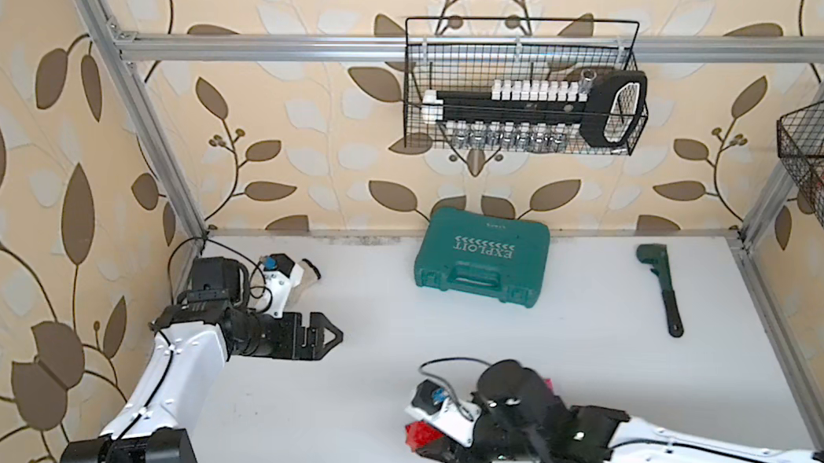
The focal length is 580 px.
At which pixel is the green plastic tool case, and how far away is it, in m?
(488, 254), 1.129 m
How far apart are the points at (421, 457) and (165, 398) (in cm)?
36.8
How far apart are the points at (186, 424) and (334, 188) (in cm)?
74.4
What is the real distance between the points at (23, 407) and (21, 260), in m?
0.192
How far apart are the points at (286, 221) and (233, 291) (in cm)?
53.4
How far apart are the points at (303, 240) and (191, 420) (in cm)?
74.0
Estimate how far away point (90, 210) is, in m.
0.918
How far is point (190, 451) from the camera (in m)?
0.468
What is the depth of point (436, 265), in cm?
110.7
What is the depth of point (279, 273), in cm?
80.2
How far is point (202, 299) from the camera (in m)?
0.703
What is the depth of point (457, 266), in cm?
111.1
